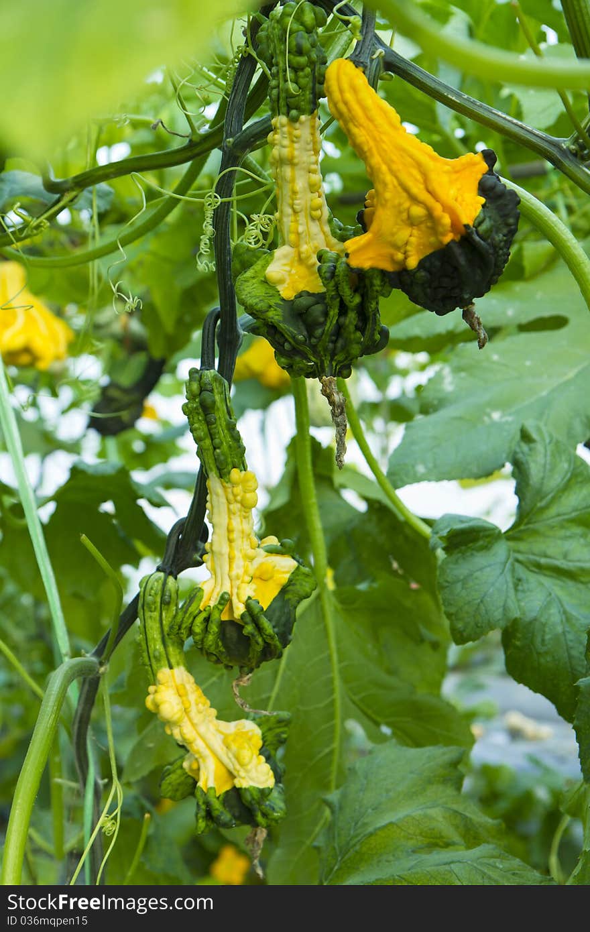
1. The green leaf located at (x=412, y=826) or the yellow and green gourd located at (x=233, y=545): which one is nearer the camera?
The yellow and green gourd
2. Find the distance between the green leaf located at (x=412, y=826) and the hanging gourd located at (x=422, y=204).
Around 40.1 cm
3. closer to camera: the hanging gourd located at (x=422, y=204) or pixel (x=99, y=521)?
The hanging gourd located at (x=422, y=204)
4. Does pixel (x=261, y=289) or pixel (x=90, y=614) sit farther from the camera?
Pixel (x=90, y=614)
5. What is the depth value of pixel (x=439, y=188)?
Around 56.1 cm
6. How far off is the yellow and green gourd located at (x=233, y=545) from pixel (x=261, y=289)?
Around 11.8 cm
